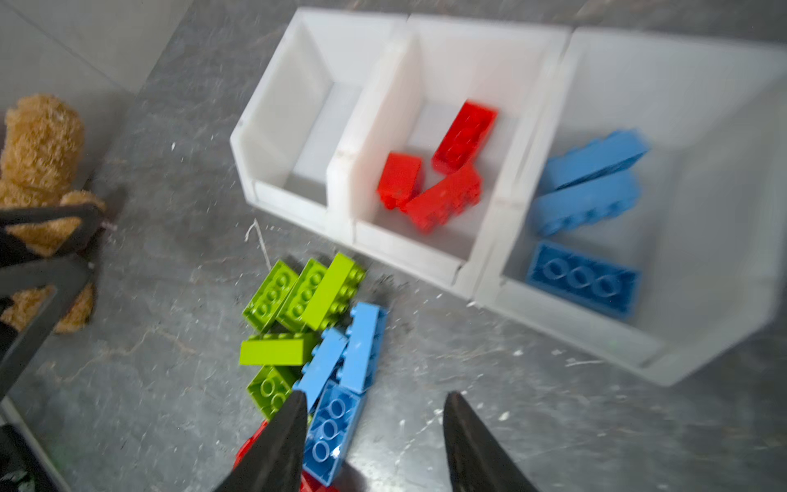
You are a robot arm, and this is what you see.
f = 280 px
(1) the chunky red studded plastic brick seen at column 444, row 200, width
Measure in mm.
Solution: Around 30 mm, I'd say.
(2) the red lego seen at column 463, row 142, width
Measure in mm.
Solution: Around 34 mm, I'd say.
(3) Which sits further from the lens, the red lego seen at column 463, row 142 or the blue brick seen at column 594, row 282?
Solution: The red lego, it's more distant.
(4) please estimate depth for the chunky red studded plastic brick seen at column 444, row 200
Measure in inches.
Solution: Approximately 8.9 in.
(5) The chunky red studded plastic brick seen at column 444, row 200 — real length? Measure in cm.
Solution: I'd put the chunky red studded plastic brick seen at column 444, row 200 at 6.3 cm.
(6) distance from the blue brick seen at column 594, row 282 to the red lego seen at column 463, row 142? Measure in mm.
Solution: roughly 145 mm
